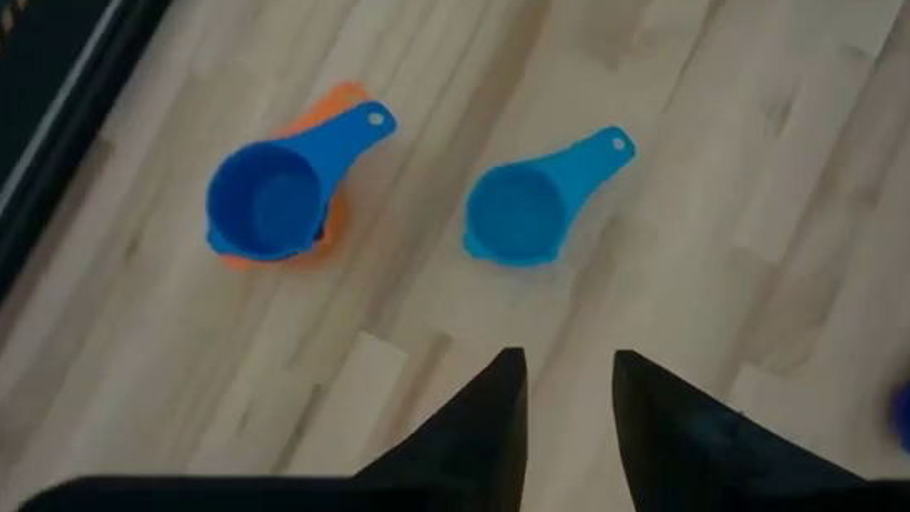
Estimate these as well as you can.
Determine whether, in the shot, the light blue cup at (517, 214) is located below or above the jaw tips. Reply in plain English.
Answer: The light blue cup at (517, 214) appears above the jaw tips in the shot.
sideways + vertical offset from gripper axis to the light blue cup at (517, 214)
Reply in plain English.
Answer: Move 1.9 cm left and 2.9 cm down.
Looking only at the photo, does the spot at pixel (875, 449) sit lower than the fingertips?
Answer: Yes.
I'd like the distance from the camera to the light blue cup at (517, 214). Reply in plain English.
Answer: 38.5 cm, roughly.
